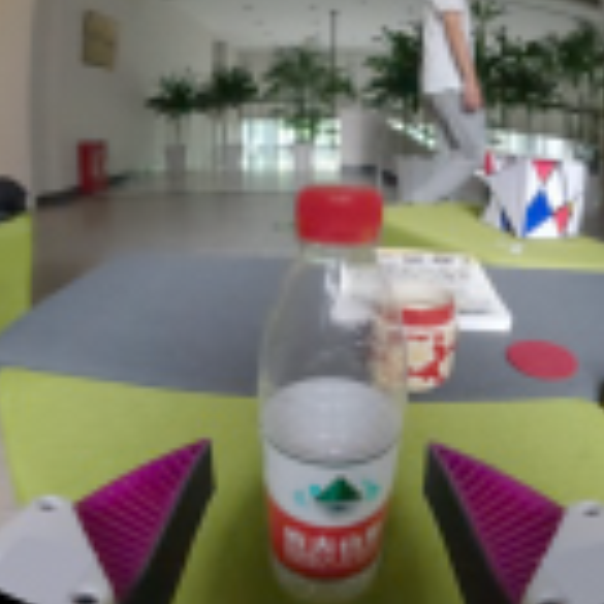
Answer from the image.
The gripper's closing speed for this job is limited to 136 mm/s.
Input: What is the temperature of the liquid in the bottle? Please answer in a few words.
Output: The photo cannot show that.
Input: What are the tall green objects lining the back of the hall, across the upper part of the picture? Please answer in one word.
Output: Plants
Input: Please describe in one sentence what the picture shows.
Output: A clear plastic bottle with a red cap stands between two gripper fingers on a green and grey surface, while a person walks through the spacious hall behind it.
Input: I want to know how far the point located at (539,358) is from the camera. Give it in m. Digits only.
Output: 0.48
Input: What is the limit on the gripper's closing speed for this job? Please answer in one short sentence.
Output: The closing speed is limited to 136 mm/s.
Input: How far off is the yellow-green table located at (570,425) from whoever took this picture (m)? Digits only.
Output: 0.36
